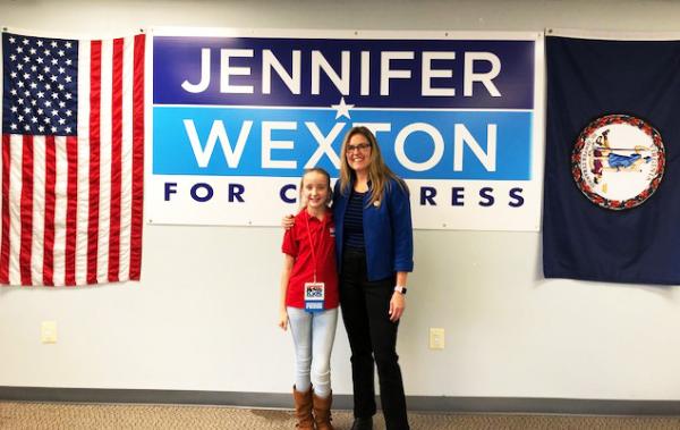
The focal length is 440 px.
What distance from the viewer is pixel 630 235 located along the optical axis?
2535 millimetres

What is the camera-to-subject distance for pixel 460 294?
103 inches

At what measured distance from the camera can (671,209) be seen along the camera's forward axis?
2521 millimetres

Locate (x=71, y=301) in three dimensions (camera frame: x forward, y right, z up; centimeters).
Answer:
(268, -164, -53)

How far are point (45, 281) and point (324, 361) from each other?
1816 mm

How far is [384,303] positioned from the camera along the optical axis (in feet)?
6.71

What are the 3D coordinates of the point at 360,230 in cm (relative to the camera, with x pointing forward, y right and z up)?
(206, 10, -7)

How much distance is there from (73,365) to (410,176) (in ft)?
7.77

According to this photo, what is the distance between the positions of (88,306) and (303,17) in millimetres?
2181

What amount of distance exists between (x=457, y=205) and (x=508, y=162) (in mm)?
386

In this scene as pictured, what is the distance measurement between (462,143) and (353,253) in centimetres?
101

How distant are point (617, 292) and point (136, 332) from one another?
290 cm

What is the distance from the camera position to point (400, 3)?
257 cm

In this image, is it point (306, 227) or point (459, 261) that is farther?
point (459, 261)

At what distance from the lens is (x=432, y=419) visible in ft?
8.39

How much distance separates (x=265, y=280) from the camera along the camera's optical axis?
264cm

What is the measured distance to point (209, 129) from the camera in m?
2.59

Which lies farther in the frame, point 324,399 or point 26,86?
point 26,86

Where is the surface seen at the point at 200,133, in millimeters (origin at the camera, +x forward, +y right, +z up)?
(2594, -831, 484)

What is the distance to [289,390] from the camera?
266cm

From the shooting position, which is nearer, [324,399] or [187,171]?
[324,399]
